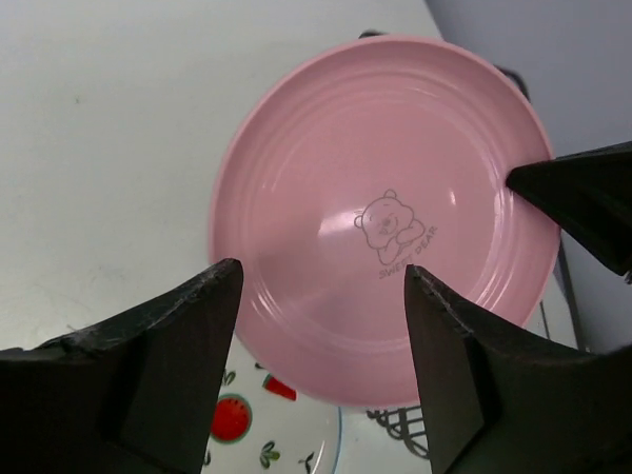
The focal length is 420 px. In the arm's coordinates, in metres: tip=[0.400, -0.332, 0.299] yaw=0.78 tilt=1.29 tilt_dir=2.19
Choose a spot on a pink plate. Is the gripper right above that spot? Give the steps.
Pink plate: pixel (384, 211)
Where the gripper would land: (252, 305)
Gap right in the picture ≈ 0.065 m
Gap up in the picture ≈ 0.056 m
Picture right, in the arm's axes = (cos(yaw), sin(yaw)) = (cos(0.78), sin(0.78)) = (0.711, 0.703)
Picture up, in the arm's axes = (-sin(yaw), cos(yaw)) = (-0.703, 0.711)
Move = gap right · picture right + gap up · picture up = 0.065 · (0.711, 0.703) + 0.056 · (-0.703, 0.711) = (0.007, 0.086) m
Goal = tip + move = (0.400, -0.332) + (0.007, 0.086) = (0.407, -0.246) m
Length of the move = √(0.007² + 0.086²) = 0.086 m
Lined up (within 0.02 m)? 0.086 ≥ 0.02, so no
